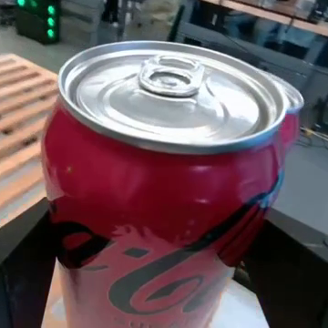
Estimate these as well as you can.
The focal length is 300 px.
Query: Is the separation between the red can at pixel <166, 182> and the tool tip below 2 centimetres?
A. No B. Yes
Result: A
